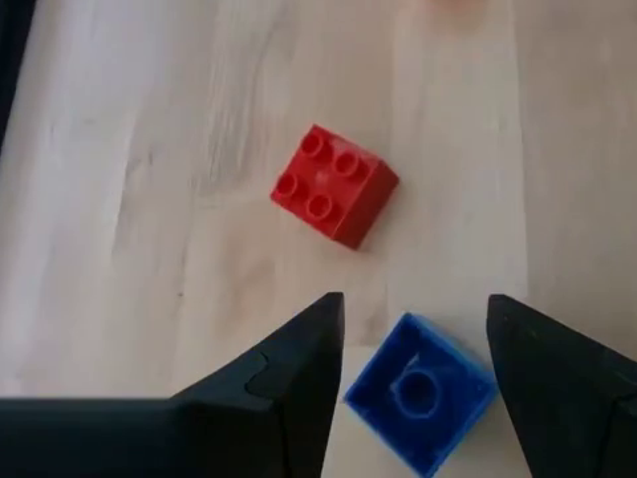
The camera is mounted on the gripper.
Which thirds line would the small blue block @ (416,391) have to cross the centre of the frame to reach: right or left?

Left.

If you crop this photo a little at a time from the top edge, which of the red four-stud block @ (333,186) or the small blue block @ (416,391) gets cut off first?

The red four-stud block.

Would you be wrong to say the small blue block @ (416,391) is in neither the centre nor the left of the picture?

No.

